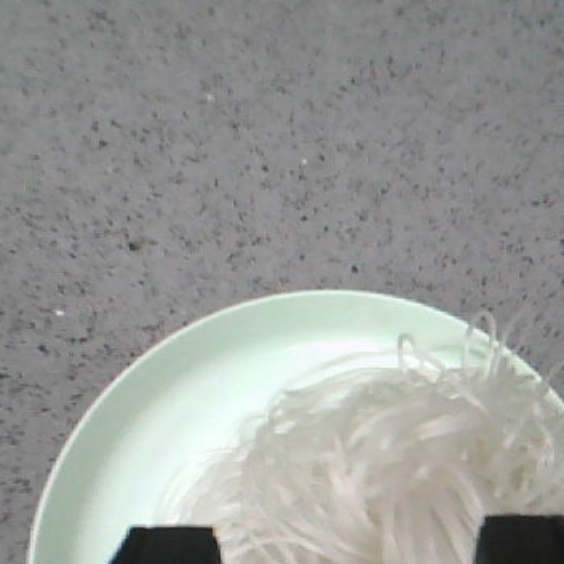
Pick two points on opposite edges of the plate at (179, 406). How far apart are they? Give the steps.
True span: about 14.2 cm
Edge pixels: (31, 540), (390, 297)
Span in pixels = sqrt((390 - 31)^2 + (540 - 297)^2) = 434 px
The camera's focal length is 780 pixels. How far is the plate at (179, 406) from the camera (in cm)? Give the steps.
Distance from the camera = focal length * true span / span in pixels = 780 * 14.2 / 434 = 25.5 cm
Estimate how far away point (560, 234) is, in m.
0.32
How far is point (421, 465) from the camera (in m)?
0.20
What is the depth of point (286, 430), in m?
0.23
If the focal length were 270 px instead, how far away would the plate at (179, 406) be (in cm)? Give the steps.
Distance from the camera = focal length * true span / span in pixels = 270 * 14.2 / 434 = 8.8 cm
